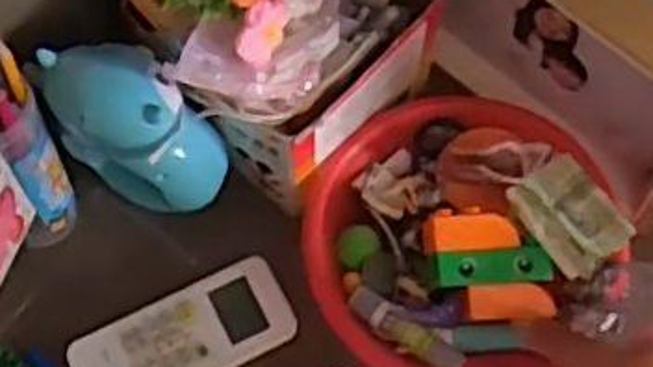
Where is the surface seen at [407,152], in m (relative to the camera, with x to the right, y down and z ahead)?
(0.049, -0.019, 0.657)

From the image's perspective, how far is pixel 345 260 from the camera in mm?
623

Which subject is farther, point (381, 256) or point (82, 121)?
point (381, 256)

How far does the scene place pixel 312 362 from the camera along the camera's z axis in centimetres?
63.2

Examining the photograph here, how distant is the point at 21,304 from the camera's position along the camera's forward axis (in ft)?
2.112

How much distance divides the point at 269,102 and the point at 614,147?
20.9 cm

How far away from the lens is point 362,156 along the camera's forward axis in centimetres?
62.9

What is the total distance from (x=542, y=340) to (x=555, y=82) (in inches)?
6.50

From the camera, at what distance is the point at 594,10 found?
55.9 cm

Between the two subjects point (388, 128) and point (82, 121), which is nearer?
point (82, 121)

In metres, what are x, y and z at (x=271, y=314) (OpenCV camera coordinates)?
(-0.032, 0.076, 0.629)

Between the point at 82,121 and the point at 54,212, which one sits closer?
the point at 82,121

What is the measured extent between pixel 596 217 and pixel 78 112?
0.939 ft

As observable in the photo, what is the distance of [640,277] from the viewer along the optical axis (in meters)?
0.575

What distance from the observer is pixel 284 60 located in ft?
1.853

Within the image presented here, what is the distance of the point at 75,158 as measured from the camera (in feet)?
2.148

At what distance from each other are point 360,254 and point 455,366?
8.1 centimetres

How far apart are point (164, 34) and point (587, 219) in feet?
0.836

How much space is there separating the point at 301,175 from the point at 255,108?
0.058 meters

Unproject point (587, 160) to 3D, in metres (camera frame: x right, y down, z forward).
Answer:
(0.147, -0.013, 0.621)

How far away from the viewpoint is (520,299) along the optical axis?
59.2cm
